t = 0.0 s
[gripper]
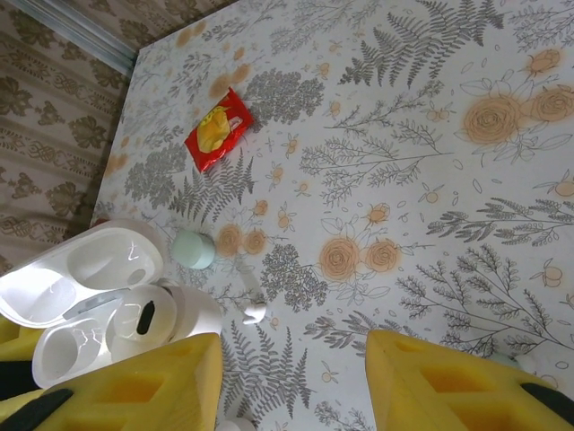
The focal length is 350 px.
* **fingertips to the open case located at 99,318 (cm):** 6.1
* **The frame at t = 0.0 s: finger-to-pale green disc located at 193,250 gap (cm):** 33.4
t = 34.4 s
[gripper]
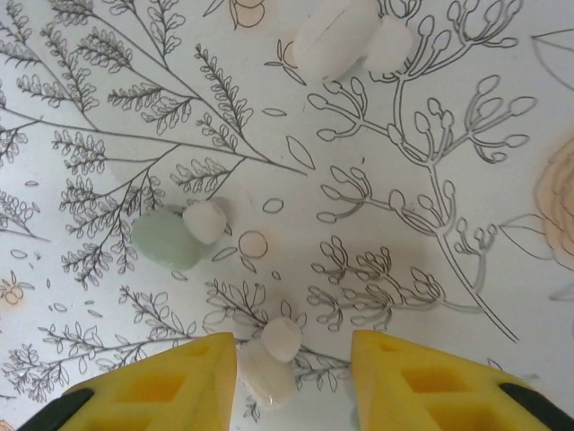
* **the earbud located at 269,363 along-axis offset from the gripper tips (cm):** 0.7
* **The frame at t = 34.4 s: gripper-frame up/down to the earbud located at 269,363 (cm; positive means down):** 1.4
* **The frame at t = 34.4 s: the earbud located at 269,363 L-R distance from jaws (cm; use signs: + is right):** -0.7
